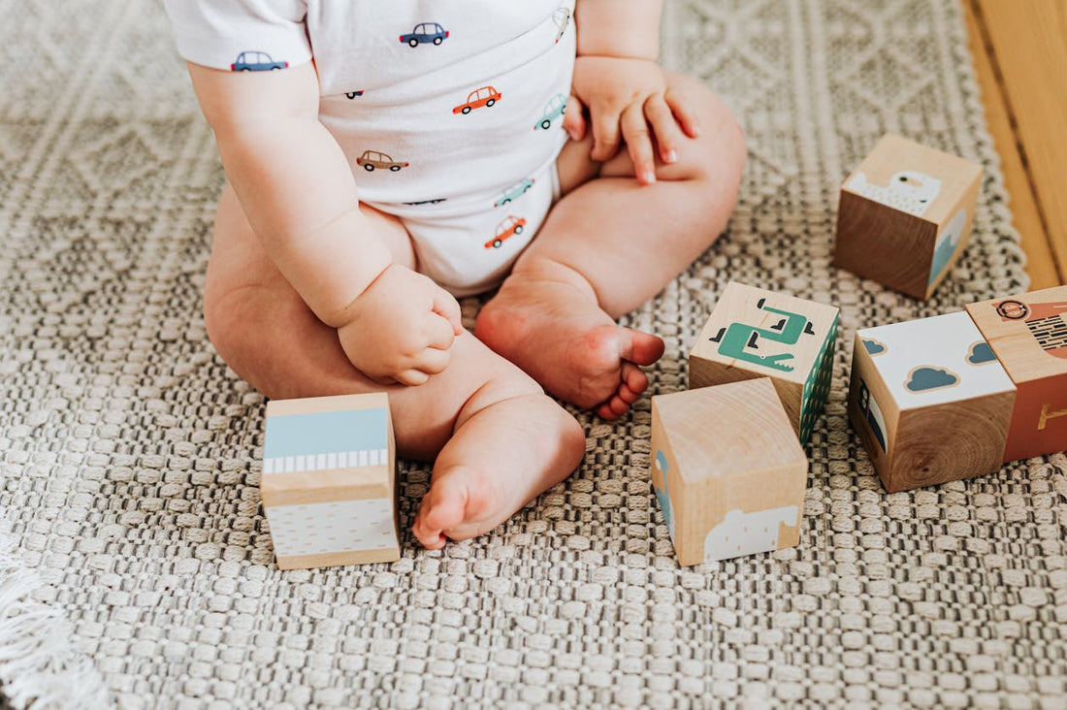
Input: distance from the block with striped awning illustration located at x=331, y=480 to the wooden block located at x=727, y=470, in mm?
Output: 186 millimetres.
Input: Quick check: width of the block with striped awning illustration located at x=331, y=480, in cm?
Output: 6.4 centimetres.
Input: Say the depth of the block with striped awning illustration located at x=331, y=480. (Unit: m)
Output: 0.835 metres.
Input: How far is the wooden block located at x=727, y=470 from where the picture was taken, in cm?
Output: 83.1 centimetres.
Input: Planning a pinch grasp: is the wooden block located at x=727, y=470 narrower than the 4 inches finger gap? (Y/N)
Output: Y.
